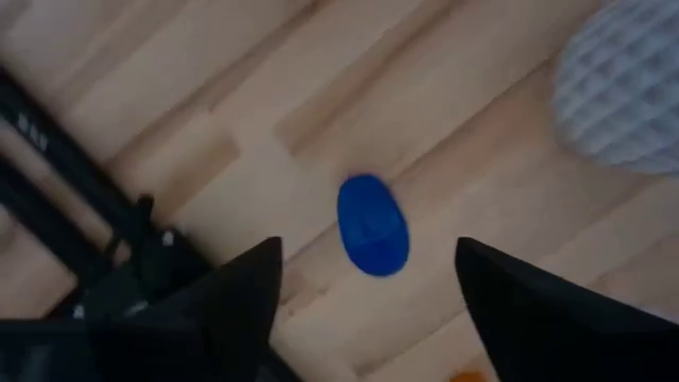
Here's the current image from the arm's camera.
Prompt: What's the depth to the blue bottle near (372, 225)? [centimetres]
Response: That's 20.5 cm.

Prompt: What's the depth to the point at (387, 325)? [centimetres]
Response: That's 31.6 cm.

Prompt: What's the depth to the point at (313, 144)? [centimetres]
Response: That's 28.2 cm.

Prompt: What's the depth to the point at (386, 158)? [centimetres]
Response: That's 28.5 cm.

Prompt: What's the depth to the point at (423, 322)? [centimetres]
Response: That's 31.6 cm.

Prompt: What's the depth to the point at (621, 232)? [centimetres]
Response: That's 29.9 cm.

